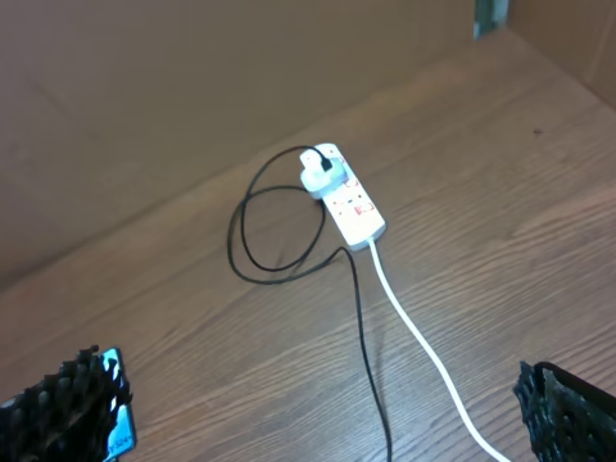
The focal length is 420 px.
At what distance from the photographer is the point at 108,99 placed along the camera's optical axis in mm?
622

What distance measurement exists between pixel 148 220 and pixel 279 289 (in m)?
0.321

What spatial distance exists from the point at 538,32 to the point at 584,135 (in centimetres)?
22.3

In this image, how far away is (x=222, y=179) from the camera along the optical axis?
0.798 m

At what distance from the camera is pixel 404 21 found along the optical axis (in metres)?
0.704

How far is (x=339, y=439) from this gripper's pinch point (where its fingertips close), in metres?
0.487

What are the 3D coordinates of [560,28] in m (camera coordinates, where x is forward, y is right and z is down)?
(0.666, 0.419, -0.336)

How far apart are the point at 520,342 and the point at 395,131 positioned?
40.3 cm

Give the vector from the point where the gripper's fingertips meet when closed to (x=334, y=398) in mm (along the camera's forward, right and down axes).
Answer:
(454, 31, 187)

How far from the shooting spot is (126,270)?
29.85 inches

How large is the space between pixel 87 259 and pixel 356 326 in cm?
53.2

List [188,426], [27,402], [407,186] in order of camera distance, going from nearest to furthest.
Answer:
[27,402] → [188,426] → [407,186]

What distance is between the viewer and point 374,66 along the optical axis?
75.2 cm

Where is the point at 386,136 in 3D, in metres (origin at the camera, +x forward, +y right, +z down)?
(0.735, 0.141, -0.168)

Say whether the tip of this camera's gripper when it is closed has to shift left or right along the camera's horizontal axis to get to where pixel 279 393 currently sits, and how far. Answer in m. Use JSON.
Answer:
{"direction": "left", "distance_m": 0.043}

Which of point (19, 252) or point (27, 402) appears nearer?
point (27, 402)

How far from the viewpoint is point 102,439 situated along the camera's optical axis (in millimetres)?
89

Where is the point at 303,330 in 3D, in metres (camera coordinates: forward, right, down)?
(0.607, -0.006, 0.144)

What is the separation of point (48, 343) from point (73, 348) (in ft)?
0.193

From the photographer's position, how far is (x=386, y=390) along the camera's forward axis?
21.03 inches

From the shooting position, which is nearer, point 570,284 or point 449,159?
point 570,284

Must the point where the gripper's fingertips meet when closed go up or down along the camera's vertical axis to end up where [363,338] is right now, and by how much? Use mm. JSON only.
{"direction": "down", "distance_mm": 114}

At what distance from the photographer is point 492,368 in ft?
1.672

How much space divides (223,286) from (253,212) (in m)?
0.141

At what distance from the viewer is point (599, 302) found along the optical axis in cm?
51.0

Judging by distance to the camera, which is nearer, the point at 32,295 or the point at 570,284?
the point at 570,284

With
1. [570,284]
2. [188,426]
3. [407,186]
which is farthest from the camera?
[407,186]
